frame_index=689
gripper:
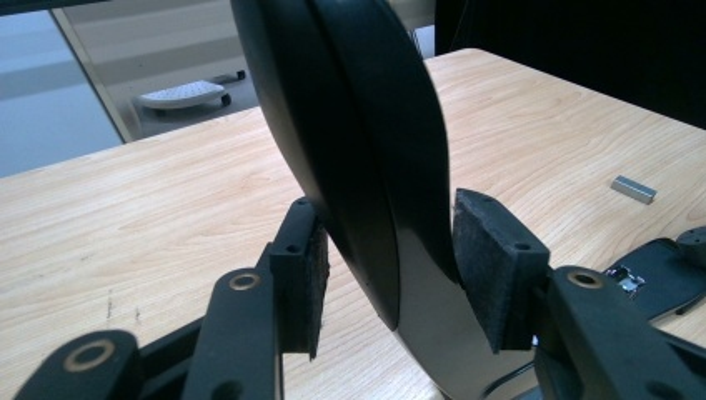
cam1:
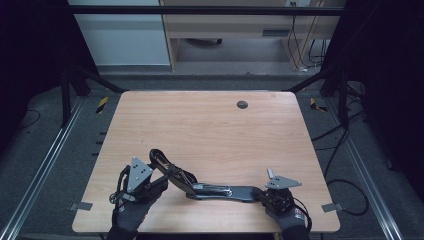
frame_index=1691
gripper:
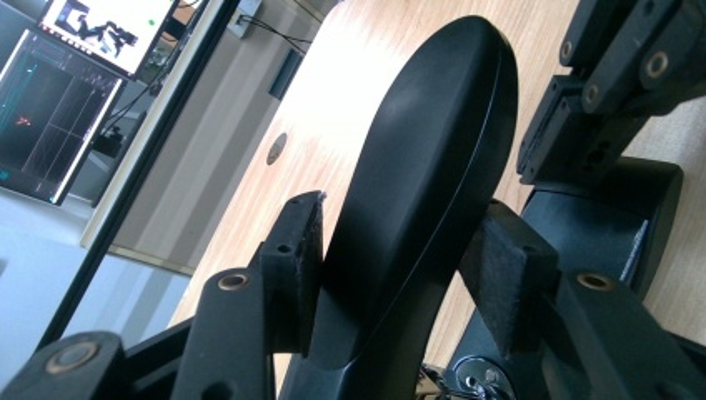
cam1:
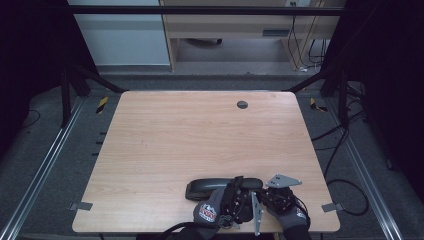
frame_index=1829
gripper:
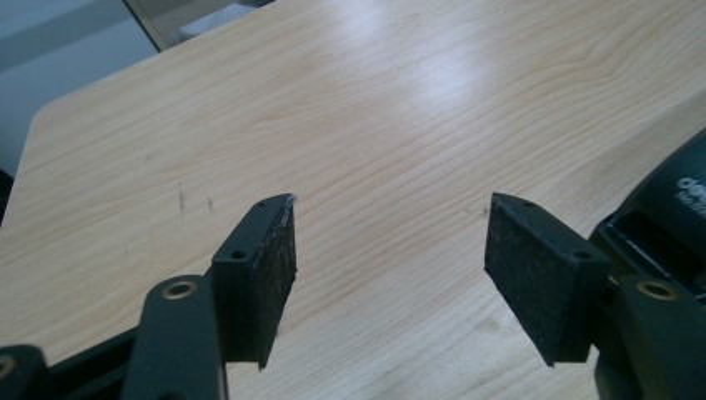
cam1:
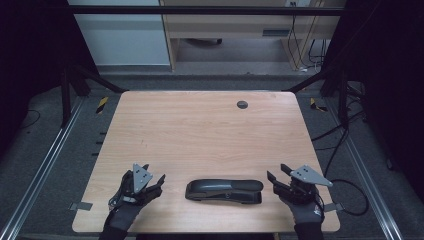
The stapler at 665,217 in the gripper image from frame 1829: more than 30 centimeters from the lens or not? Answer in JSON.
{"value": false}

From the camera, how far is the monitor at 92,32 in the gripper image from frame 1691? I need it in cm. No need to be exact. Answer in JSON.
{"value_cm": 143}

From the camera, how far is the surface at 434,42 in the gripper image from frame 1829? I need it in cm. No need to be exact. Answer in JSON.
{"value_cm": 32}

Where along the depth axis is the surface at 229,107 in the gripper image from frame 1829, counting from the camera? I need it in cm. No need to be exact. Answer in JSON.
{"value_cm": 33}

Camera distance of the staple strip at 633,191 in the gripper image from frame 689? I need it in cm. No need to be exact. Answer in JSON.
{"value_cm": 35}

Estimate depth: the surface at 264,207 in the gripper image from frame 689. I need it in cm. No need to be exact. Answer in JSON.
{"value_cm": 37}

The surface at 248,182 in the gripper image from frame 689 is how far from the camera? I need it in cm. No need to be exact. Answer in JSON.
{"value_cm": 41}

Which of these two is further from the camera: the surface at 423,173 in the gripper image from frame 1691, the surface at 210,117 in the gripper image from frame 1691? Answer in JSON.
{"value": "surface at 210,117 in the gripper image from frame 1691"}

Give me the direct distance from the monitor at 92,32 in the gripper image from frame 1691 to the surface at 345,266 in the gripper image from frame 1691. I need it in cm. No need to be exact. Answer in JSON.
{"value_cm": 184}

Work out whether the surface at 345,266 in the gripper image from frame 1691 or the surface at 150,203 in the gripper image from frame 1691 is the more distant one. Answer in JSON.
{"value": "surface at 150,203 in the gripper image from frame 1691"}

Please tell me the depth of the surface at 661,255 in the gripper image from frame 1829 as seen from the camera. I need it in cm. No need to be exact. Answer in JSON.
{"value_cm": 14}

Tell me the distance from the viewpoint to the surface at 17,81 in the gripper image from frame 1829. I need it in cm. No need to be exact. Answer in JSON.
{"value_cm": 110}

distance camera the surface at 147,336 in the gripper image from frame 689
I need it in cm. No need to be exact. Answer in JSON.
{"value_cm": 27}

